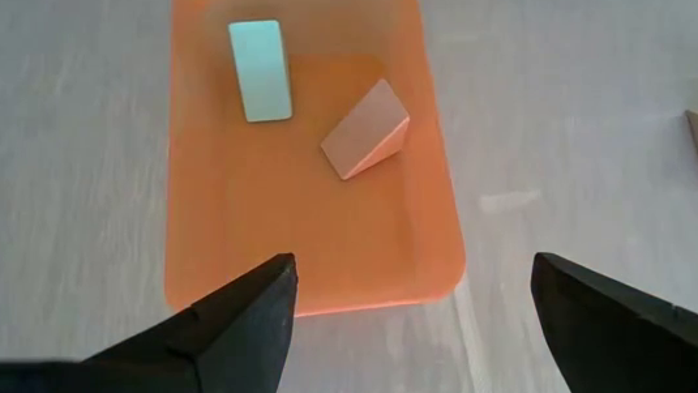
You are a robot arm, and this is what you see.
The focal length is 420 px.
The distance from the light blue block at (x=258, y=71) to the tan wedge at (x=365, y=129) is 0.073 m.
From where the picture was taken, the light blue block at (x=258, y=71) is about 0.256 m away.
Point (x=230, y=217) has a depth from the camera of 0.255 m.
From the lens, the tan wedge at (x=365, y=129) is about 0.246 m away.
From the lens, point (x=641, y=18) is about 0.301 m away.
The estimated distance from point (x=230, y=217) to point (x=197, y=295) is 0.068 m.
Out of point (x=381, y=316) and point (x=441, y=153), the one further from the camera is point (x=381, y=316).
